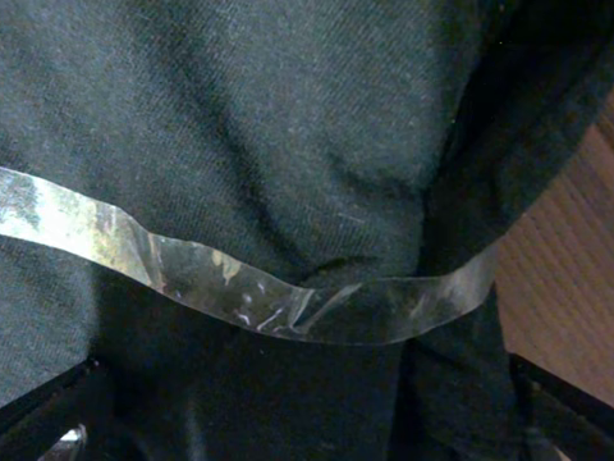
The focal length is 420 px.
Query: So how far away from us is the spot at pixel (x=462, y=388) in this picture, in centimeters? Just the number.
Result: 7.8
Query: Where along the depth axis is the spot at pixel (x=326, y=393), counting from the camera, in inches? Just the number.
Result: 3.1
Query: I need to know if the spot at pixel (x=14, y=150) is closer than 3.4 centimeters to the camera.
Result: No.
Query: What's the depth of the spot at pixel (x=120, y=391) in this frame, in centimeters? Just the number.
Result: 9.1
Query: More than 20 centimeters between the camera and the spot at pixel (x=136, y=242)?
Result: No.
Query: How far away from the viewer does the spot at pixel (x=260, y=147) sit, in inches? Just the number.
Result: 2.7
